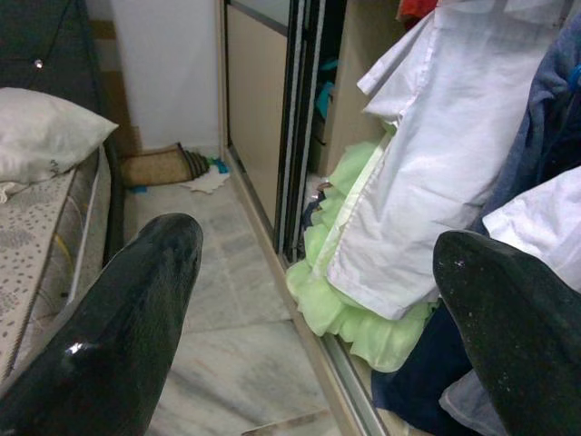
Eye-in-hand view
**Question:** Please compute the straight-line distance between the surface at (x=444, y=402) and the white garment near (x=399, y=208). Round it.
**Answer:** roughly 31 cm

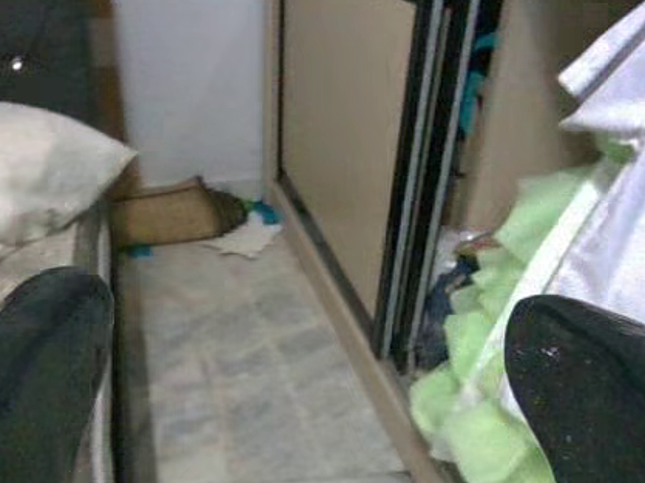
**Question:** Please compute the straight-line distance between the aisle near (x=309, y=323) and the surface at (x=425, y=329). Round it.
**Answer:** roughly 39 cm

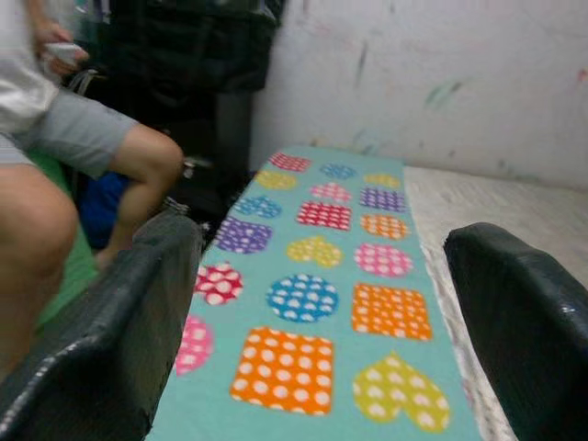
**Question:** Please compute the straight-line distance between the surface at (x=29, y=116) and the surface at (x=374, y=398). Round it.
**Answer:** roughly 90 cm

